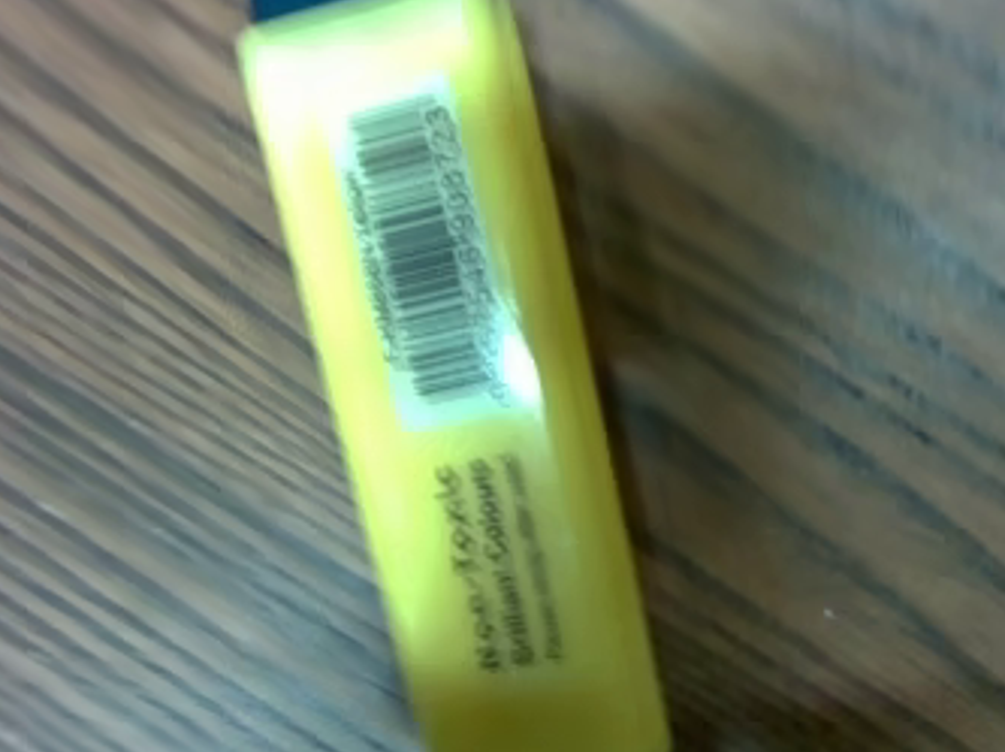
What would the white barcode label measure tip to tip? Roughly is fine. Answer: About 0.03 m.
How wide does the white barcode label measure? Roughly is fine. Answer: About 0.01 m.
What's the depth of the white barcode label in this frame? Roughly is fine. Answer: About 0.09 m.
